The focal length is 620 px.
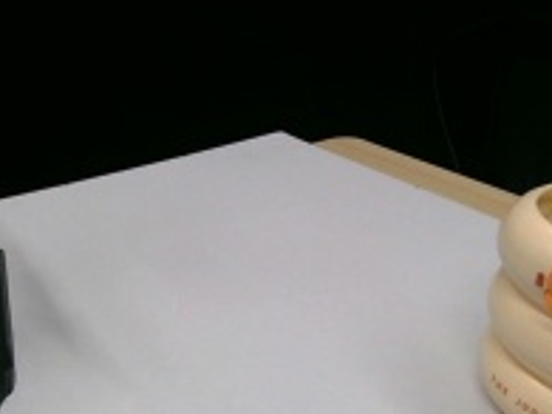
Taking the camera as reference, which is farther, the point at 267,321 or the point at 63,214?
the point at 63,214

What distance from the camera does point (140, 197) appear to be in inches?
21.17

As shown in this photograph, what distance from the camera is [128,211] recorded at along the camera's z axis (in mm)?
509

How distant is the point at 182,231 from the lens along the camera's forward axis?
476mm

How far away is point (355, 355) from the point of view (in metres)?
0.336

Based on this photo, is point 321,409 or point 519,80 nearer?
point 321,409

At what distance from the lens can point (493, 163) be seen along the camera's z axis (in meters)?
1.449

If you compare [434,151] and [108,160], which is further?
[434,151]

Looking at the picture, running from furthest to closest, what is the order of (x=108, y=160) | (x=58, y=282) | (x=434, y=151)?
1. (x=434, y=151)
2. (x=108, y=160)
3. (x=58, y=282)

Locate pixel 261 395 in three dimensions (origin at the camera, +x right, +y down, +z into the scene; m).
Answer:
(-0.007, 0.095, 0.308)

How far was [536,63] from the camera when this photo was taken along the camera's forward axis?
4.324ft

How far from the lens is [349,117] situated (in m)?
1.387

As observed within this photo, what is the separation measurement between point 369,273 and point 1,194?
2.620 feet

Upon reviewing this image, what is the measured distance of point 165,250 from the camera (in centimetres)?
44.8

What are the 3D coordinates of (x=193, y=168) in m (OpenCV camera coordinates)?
(-0.080, -0.037, 0.598)

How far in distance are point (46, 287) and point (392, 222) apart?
259 mm

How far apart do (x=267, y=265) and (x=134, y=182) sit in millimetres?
197

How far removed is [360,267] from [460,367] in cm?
11.2

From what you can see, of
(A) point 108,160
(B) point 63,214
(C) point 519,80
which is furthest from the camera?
(C) point 519,80

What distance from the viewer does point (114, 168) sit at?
3.647 ft

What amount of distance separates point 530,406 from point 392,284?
0.469ft

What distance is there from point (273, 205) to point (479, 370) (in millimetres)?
239

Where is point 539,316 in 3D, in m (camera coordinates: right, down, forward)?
(0.108, 0.045, 0.257)
